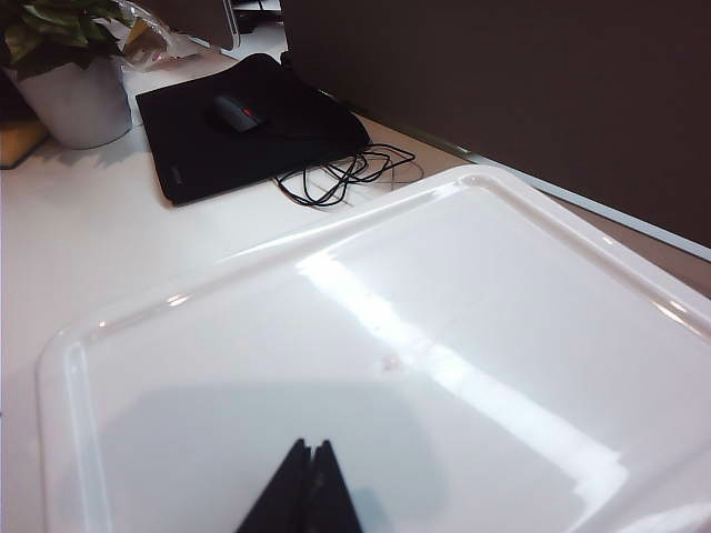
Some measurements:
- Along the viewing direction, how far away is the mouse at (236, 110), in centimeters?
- 74.0 centimeters
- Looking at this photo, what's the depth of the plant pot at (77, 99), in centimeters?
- 72.5 centimeters
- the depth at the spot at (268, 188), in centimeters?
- 65.8 centimeters
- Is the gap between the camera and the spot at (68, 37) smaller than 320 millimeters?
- No
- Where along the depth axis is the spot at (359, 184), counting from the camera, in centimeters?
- 64.4 centimeters
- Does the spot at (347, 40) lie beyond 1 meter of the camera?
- No
